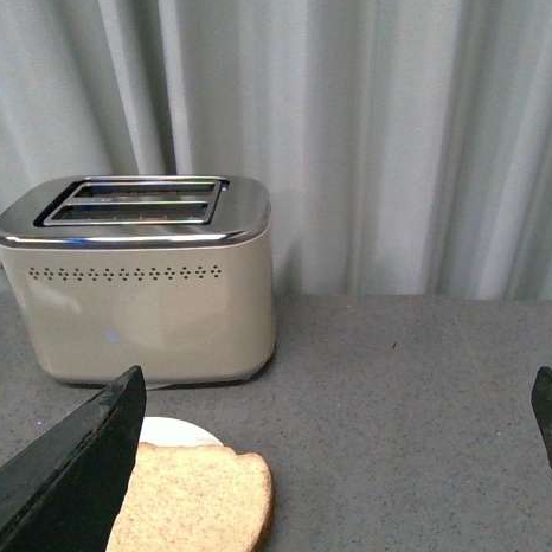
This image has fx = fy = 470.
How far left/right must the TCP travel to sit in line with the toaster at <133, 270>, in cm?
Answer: Looks like 14.5 cm left.
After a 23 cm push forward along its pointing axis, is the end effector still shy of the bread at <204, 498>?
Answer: no
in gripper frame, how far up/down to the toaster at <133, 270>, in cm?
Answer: It's 13.2 cm down in the gripper's frame.
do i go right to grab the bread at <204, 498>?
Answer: no
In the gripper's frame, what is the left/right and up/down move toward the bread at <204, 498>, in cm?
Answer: Go 7.4 cm left and 25.5 cm down.
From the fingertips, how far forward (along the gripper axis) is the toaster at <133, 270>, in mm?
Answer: About 277 mm along the axis.
